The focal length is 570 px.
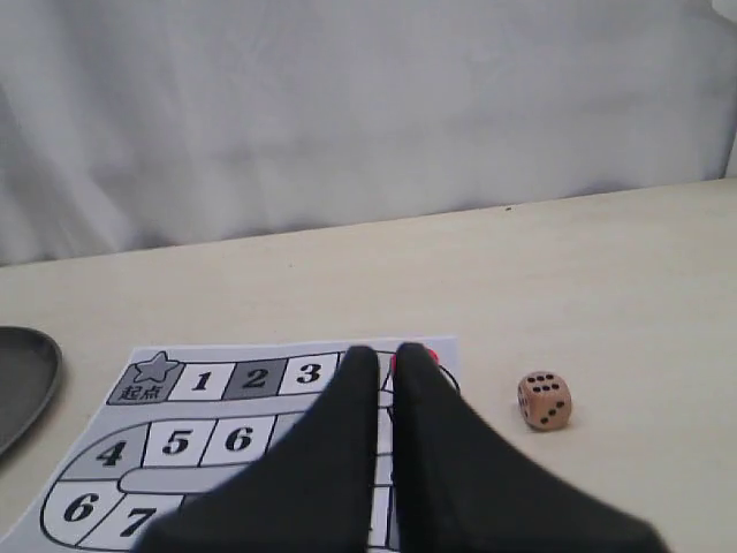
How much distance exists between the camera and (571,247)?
0.60 meters

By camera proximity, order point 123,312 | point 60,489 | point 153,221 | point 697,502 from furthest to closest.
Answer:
1. point 153,221
2. point 123,312
3. point 60,489
4. point 697,502

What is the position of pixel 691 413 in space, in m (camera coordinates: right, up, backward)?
(0.221, -0.109, -0.390)

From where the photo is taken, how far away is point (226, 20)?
61.4 centimetres

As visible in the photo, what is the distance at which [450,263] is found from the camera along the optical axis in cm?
60.9

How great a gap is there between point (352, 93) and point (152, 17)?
0.746ft

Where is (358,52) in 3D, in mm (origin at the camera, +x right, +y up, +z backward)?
(-9, 222, -633)

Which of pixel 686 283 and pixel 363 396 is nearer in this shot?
pixel 363 396

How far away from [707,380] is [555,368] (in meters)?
0.10

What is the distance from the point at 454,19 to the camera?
2.025ft

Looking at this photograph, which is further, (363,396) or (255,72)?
(255,72)

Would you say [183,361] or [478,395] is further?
[183,361]

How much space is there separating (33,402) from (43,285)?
251mm

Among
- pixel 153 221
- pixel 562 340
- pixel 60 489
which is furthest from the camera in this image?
pixel 153 221

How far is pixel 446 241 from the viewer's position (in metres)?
0.66

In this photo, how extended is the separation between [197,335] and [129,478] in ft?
0.55

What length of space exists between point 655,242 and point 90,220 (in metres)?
0.66

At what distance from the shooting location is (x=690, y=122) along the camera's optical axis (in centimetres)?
67.6

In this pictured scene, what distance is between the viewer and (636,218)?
64.3 cm

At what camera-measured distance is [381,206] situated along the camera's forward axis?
2.380ft

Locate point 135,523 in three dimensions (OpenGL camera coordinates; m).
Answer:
(-0.149, -0.175, -0.370)

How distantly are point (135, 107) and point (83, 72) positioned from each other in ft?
0.21

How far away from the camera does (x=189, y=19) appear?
0.61 m
